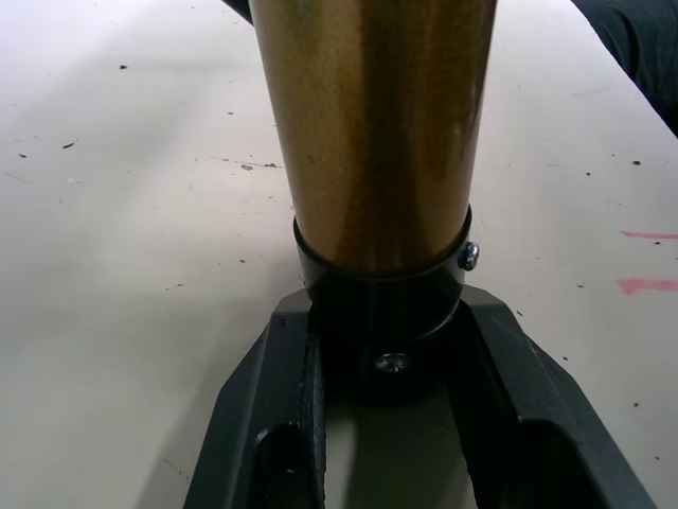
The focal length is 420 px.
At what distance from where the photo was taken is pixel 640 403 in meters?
0.086

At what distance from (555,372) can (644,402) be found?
41mm

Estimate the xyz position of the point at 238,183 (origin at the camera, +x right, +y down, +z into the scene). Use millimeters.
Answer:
(-32, -23, 134)

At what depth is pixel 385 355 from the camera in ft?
0.239

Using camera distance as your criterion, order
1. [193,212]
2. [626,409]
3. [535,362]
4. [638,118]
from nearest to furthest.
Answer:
[535,362], [626,409], [193,212], [638,118]

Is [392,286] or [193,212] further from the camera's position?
[193,212]

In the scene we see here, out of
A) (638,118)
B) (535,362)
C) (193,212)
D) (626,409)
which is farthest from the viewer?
(638,118)

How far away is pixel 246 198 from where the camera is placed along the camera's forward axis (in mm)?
129

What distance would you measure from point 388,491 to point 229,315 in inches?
2.06

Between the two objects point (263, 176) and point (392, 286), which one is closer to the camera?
point (392, 286)

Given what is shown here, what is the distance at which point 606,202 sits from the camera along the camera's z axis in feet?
0.430

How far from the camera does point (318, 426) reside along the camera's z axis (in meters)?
0.067

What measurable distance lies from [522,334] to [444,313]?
0.013m

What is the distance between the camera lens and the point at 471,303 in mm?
75

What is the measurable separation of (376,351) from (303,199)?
0.096 ft

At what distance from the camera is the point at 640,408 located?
0.085 meters

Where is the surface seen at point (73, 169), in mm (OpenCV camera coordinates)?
(-91, -30, 141)

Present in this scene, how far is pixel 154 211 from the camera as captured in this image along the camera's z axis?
0.413 ft

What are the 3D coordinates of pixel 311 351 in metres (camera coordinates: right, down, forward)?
(-0.004, 0.015, 0.068)

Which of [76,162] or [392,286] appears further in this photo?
[76,162]

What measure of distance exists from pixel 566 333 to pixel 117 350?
105 mm

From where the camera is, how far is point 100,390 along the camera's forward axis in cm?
9.0
